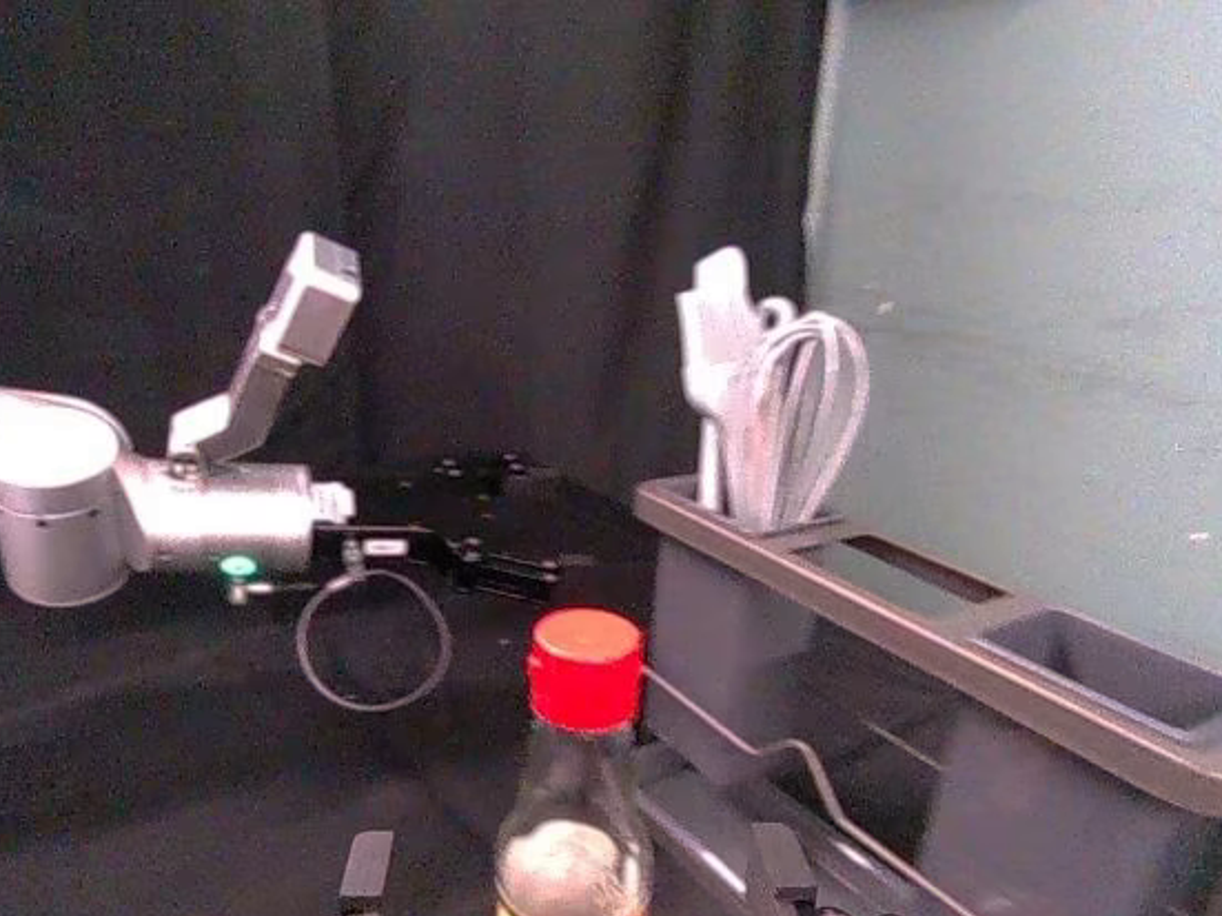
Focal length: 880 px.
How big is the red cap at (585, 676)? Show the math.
Real size ≈ 3.5 cm
Opposite edges: (585, 608), (585, 730)
Size in the image = 730 - 608 = 122 px
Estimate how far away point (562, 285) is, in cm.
92.6
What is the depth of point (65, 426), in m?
0.408
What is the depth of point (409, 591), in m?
0.630
